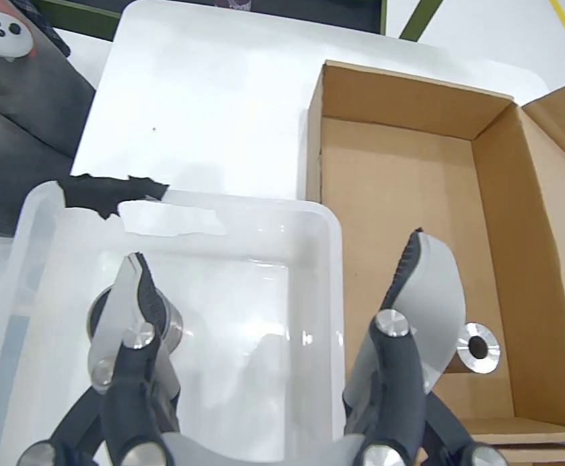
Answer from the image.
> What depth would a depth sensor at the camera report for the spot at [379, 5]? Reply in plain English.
The camera depth at the spot at [379, 5] is 72.0 cm.
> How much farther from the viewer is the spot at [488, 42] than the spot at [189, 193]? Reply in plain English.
The depth gap between the spot at [189, 193] and the farther spot at [488, 42] is 135.4 cm.
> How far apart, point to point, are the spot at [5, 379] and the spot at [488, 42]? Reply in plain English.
Straight-line distance, the spot at [5, 379] to the spot at [488, 42]: 209.1 cm.
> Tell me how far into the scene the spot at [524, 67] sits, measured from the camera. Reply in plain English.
From where the picture was taken, the spot at [524, 67] is about 154.2 cm away.
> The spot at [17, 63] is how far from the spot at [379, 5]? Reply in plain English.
Between the spot at [379, 5] and the spot at [17, 63], the distance is 71.0 cm.
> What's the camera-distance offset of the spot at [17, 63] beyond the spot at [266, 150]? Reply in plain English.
From the camera, the spot at [17, 63] is more distant than the spot at [266, 150] by 10.8 cm.
